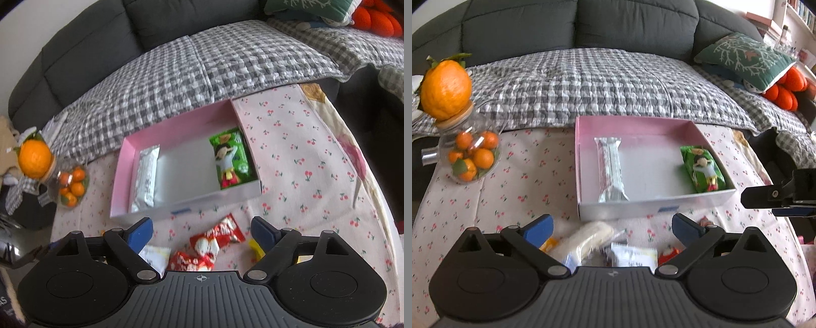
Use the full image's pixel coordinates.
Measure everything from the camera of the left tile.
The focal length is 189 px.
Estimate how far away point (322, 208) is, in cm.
22.4
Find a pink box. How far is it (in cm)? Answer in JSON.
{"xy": [177, 126], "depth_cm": 38.6}
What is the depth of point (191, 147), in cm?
36.8
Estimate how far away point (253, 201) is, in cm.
26.9
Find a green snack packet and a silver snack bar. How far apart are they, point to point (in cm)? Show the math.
Green snack packet: at (231, 157), depth ≈ 26.7 cm
Silver snack bar: at (146, 176), depth ≈ 32.8 cm
Offset in the image plane ≈ 14.4 cm
Depth offset = 32.8 − 26.7 = 6.1 cm
Total distance = √(offset in the image plane² + depth offset²) = √(14.4² + 6.1²) = 15.6 cm
